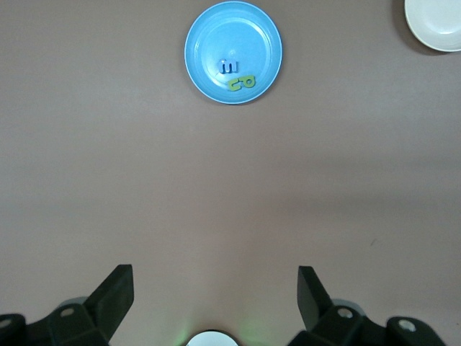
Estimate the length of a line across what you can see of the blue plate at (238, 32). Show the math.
Real size ≈ 20.1 cm
Edge pixels: (197, 88), (269, 16)
Apparent size = √((269 − 197)² + (88 − 16)²) = 102 px
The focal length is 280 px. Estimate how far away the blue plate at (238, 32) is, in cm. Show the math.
Depth = focal length × real size / apparent size = 280 × 20.1 / 102 = 55.2 cm
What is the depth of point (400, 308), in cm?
68.2
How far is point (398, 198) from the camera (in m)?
0.633
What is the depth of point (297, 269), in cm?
67.4
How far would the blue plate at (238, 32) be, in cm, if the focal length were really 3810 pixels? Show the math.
Depth = focal length × real size / apparent size = 3810 × 20.1 / 102 = 750.8 cm
